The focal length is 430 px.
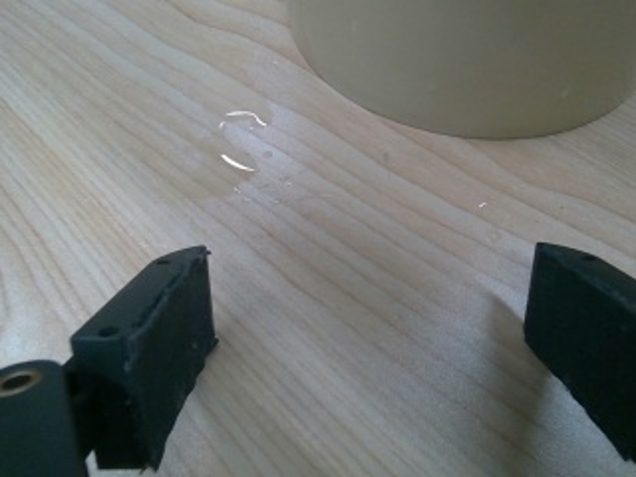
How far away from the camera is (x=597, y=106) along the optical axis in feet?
0.415

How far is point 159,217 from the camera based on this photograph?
0.120 metres

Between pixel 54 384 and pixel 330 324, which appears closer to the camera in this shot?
pixel 54 384

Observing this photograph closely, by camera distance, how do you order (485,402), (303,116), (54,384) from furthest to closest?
1. (303,116)
2. (485,402)
3. (54,384)

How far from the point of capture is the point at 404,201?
12.1 cm

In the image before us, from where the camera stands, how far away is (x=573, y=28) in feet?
0.328

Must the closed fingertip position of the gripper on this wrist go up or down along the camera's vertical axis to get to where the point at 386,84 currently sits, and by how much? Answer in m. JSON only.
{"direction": "up", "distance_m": 0.052}

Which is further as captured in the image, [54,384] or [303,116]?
[303,116]

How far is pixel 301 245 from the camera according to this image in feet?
0.378

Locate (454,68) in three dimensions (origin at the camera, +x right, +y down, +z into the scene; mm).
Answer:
(36, -45, 113)

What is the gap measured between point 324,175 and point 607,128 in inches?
3.59

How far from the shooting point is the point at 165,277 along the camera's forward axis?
7.5cm

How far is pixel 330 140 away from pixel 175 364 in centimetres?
8.4

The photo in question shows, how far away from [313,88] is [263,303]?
77mm

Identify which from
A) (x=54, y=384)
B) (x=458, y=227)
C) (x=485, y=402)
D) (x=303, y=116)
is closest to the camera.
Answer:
(x=54, y=384)

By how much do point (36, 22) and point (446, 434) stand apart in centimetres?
19.6

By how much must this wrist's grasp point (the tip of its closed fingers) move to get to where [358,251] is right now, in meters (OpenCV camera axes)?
(-0.002, -0.003, 0.002)

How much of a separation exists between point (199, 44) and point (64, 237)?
84 mm

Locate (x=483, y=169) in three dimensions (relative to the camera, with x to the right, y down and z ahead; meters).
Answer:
(0.049, -0.020, 0.126)

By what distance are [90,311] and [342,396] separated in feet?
0.212

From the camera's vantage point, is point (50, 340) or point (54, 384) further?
point (50, 340)

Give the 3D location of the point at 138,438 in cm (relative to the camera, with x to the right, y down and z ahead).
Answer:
(-2.5, 2.8, 6.1)

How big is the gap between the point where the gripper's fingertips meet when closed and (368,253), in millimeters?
3

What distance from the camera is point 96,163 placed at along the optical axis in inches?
5.14

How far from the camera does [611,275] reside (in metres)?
0.071

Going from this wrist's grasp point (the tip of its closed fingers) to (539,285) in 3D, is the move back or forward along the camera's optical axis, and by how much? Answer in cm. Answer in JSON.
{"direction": "back", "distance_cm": 3.0}

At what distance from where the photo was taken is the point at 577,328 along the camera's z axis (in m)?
0.072
